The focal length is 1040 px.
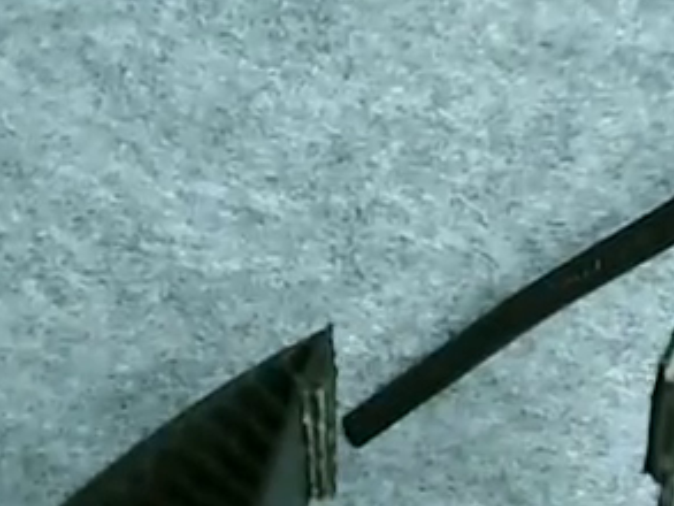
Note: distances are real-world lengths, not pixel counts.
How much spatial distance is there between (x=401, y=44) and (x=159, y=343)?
6.0 centimetres

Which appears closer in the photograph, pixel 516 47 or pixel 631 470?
pixel 516 47

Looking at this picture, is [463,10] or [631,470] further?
[631,470]

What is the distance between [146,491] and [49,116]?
6.6 centimetres

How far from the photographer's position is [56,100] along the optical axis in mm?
146

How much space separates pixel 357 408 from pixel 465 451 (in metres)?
0.019

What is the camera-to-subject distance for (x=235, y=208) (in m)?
0.151

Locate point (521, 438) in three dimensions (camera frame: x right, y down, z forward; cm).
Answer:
(2.9, 2.9, 16.3)

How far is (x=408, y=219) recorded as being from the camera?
149 mm

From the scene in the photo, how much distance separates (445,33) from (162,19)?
0.038 m

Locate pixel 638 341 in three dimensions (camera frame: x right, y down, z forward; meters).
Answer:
(0.045, 0.013, 0.154)

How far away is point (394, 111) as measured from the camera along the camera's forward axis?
14.2 centimetres

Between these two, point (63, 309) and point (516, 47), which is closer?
point (516, 47)

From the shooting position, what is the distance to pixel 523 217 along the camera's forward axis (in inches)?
5.80

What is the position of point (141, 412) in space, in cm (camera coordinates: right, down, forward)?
(-3.1, 2.5, 16.8)

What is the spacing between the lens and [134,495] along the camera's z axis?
10.1 centimetres

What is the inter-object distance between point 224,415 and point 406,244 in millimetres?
47

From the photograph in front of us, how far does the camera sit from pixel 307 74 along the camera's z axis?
0.141 m

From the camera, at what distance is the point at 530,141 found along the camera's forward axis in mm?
142

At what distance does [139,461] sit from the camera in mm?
106

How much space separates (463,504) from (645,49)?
0.259 feet
